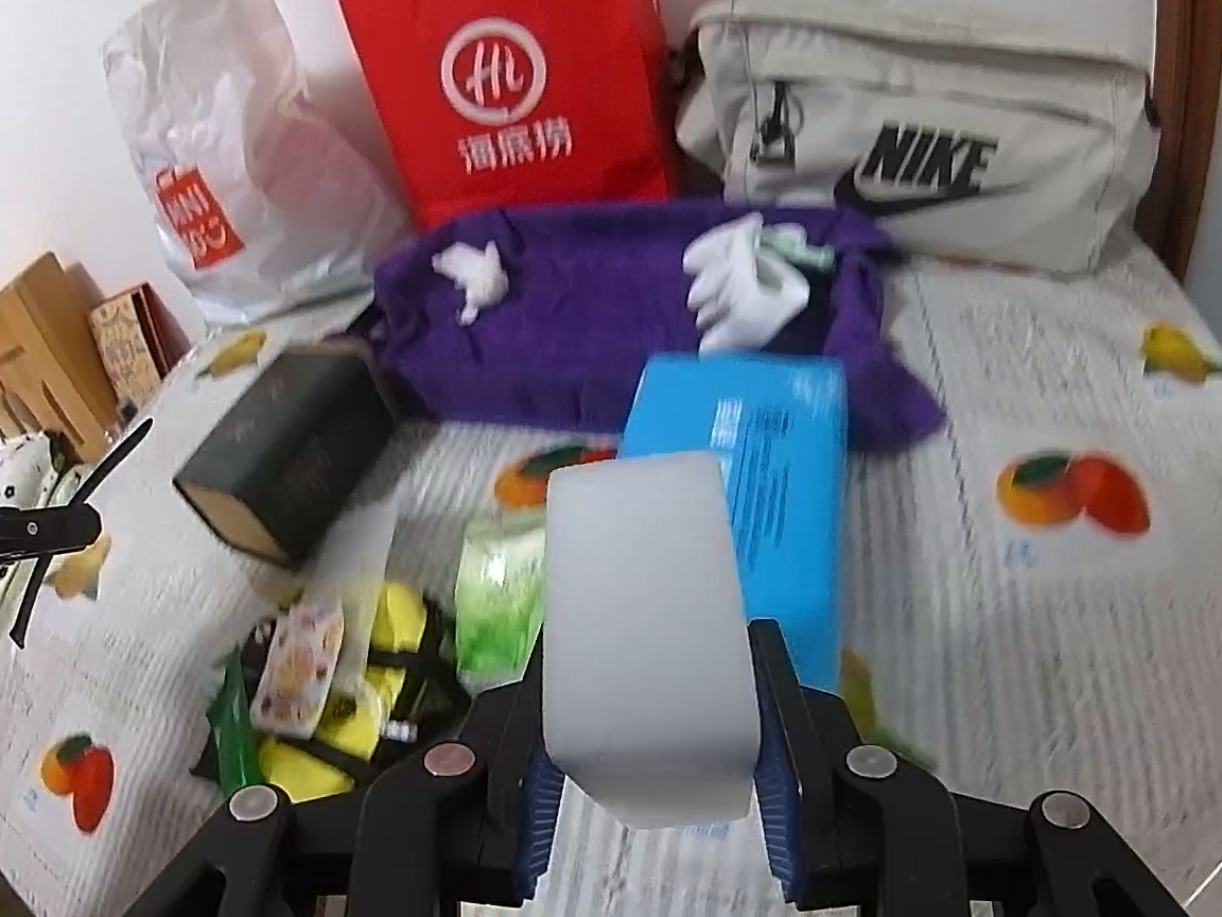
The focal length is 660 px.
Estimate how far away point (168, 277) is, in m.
0.70
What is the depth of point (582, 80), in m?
0.42
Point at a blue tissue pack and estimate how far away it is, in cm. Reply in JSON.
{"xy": [773, 416], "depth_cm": 24.6}
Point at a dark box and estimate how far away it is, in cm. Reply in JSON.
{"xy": [296, 445], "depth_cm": 29.8}
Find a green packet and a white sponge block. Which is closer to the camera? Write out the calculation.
Green packet: at (502, 565), depth ≈ 26.5 cm
White sponge block: at (649, 704), depth ≈ 8.0 cm
Comparison: 8.0 < 26.5
Closer: white sponge block
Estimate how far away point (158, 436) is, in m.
0.44
